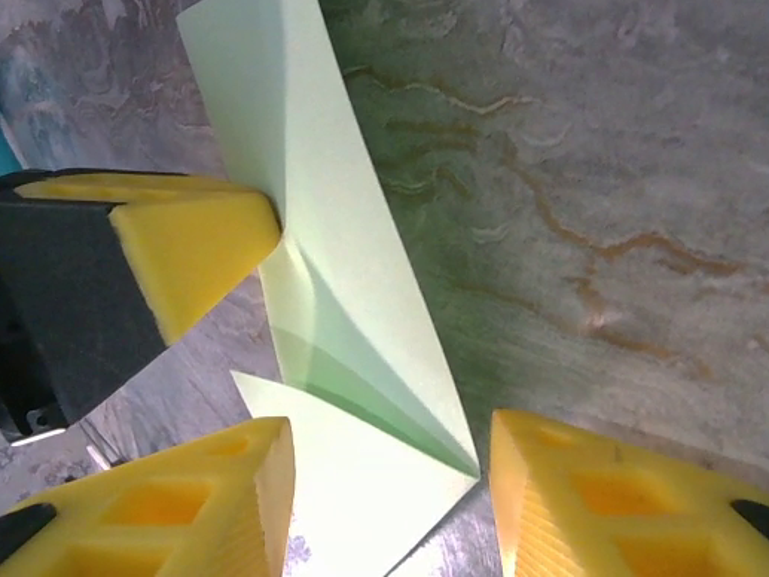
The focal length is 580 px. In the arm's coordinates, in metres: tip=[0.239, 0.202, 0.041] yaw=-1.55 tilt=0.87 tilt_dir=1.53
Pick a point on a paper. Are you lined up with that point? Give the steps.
Paper: at (362, 362)
Where the gripper would land if lowered straight down: (501, 370)
Gap right in the image ≈ -0.041 m
Gap up in the image ≈ -0.020 m
Image right, in the arm's axes = (cos(yaw), sin(yaw)) = (cos(-1.55), sin(-1.55)) = (0.021, -1.000)
Image up, in the arm's axes = (-sin(yaw), cos(yaw)) = (1.000, 0.021)
Move = gap right · image right + gap up · image up = -0.041 · (0.021, -1.000) + (-0.020) · (1.000, 0.021) = (-0.021, 0.041) m
Target = tip + move = (0.239, 0.202) + (-0.021, 0.041) = (0.218, 0.243) m
Distance to move = √((-0.021)² + 0.041²) = 0.046 m
Lined up (within 0.02 m)? 0.046 ≥ 0.02, so no
